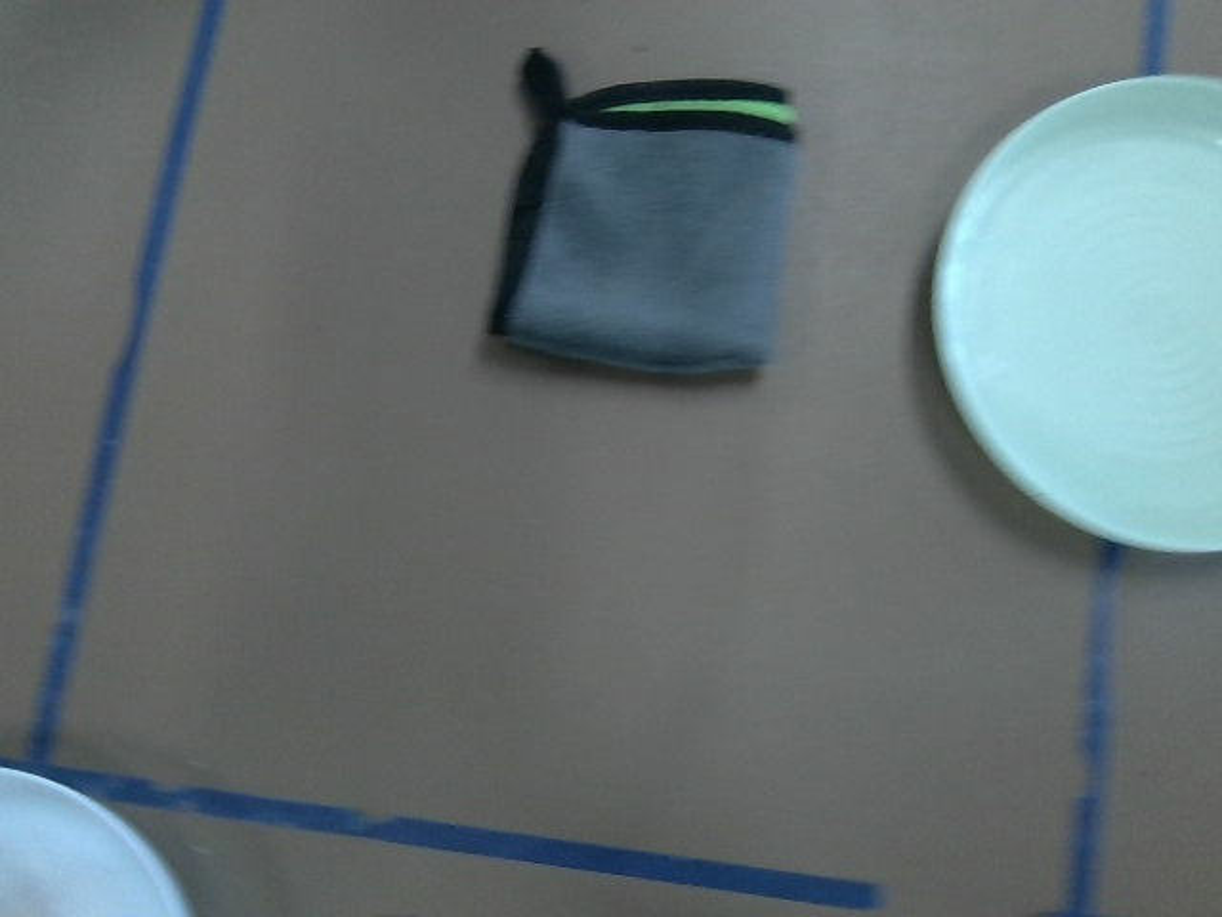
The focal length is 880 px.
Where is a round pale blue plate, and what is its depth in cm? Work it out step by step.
Location: (1079, 258)
Endpoints: (1077, 96), (1077, 524)
Apparent size = 524 - 96 = 428 px
True size ≈ 17.2 cm
Depth = focal length * true size / apparent size = 880 * 17.2 / 428 = 35.4 cm
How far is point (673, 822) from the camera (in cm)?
32.5
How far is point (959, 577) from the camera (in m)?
0.336
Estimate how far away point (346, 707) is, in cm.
33.5
